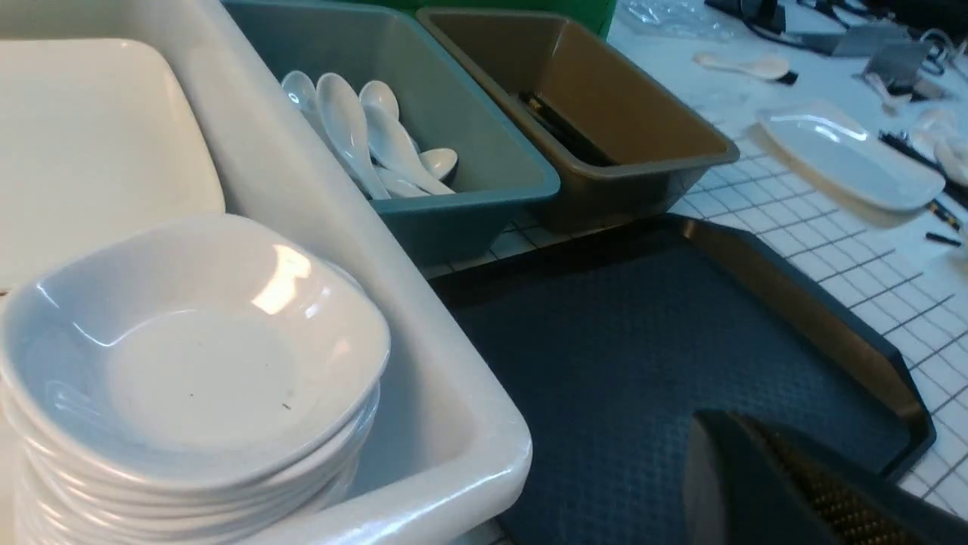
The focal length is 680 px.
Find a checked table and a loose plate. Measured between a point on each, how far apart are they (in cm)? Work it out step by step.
Checked table: pixel (802, 234), depth ≈ 76.8 cm
Loose plate: pixel (847, 154), depth ≈ 93.8 cm
Gap in the image plane ≈ 18.4 cm
Depth gap = 93.8 - 76.8 = 17.0 cm
Straight-line distance = sqrt(gap in the image plane^2 + depth gap^2) = sqrt(18.4^2 + 17.0^2) = 25.1 cm
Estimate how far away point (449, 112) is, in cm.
62.7
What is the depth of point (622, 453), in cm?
45.0
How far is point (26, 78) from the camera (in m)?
0.450
